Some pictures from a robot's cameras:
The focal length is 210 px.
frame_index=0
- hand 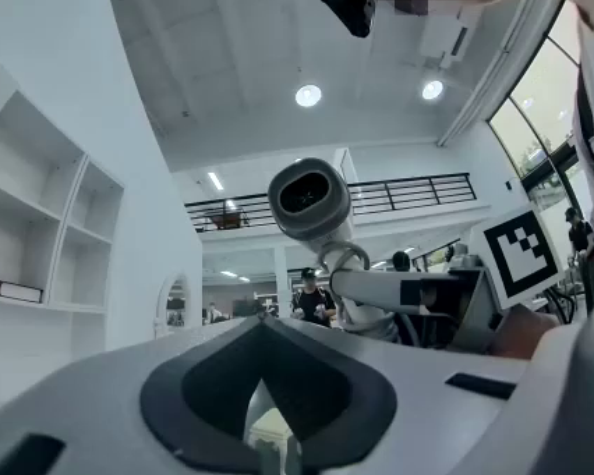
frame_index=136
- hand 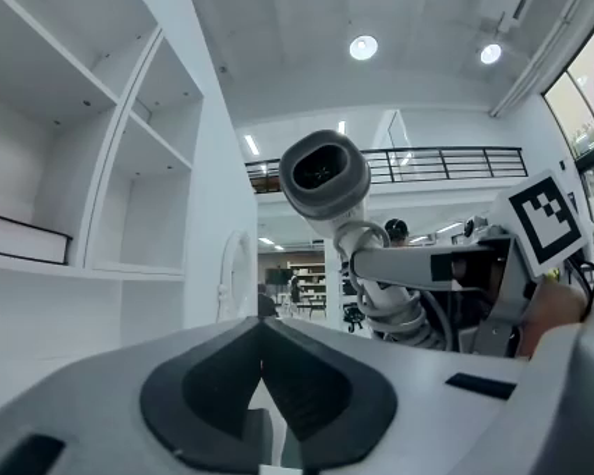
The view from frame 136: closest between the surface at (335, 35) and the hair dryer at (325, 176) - The hair dryer at (325, 176)
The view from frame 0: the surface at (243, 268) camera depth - 5.76 meters
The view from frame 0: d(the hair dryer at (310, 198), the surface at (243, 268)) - 5.84 meters
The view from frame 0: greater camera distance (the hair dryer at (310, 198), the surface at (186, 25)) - The surface at (186, 25)
